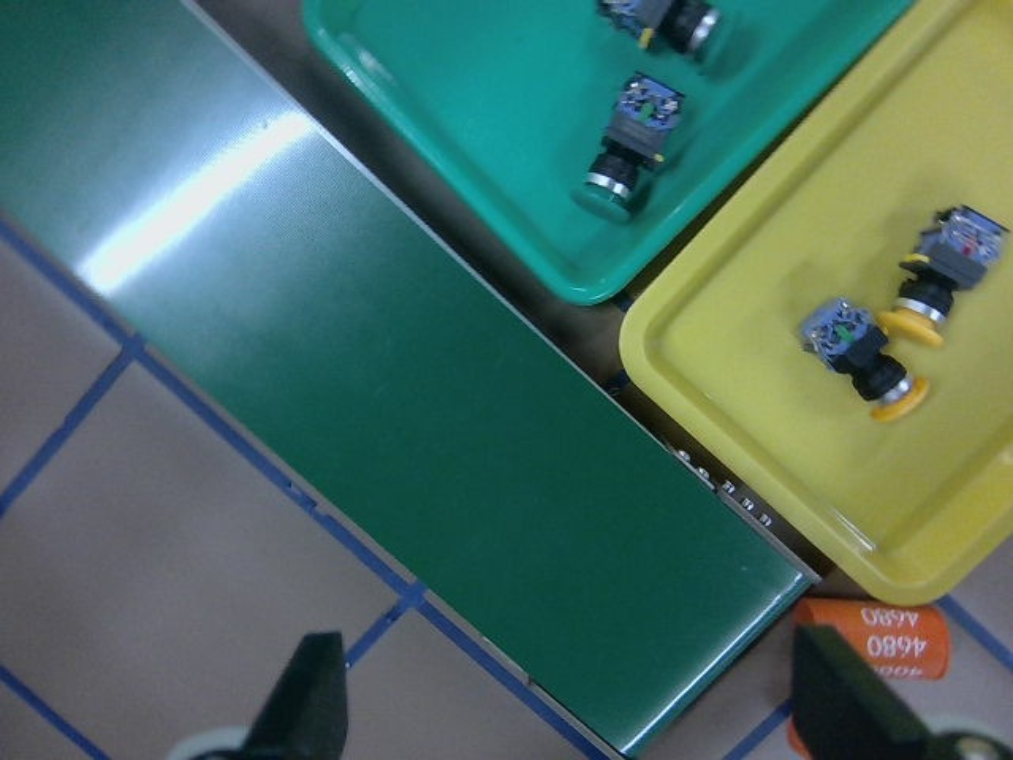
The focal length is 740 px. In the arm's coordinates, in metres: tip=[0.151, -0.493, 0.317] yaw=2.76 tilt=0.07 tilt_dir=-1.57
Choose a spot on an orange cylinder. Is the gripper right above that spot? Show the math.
Orange cylinder: at (902, 642)
Going straight down, the gripper lands at: (544, 464)
Gap right in the picture ≈ 0.206 m
Gap up in the picture ≈ -0.114 m
Picture right, in the arm's axes = (cos(yaw), sin(yaw)) = (cos(2.76), sin(2.76)) = (-0.928, 0.372)
Picture up, in the arm's axes = (-sin(yaw), cos(yaw)) = (-0.372, -0.928)
Move = gap right × picture right + gap up × picture up = 0.206 × (-0.928, 0.372) + (-0.114) × (-0.372, -0.928) = (-0.149, 0.182) m
New position = tip + move = (0.151, -0.493) + (-0.149, 0.182) = (0.002, -0.311) m
Distance to move = √((-0.149)² + 0.182²) = 0.235 m
Lined up (within 0.02 m)? 0.235 ≥ 0.02, so no
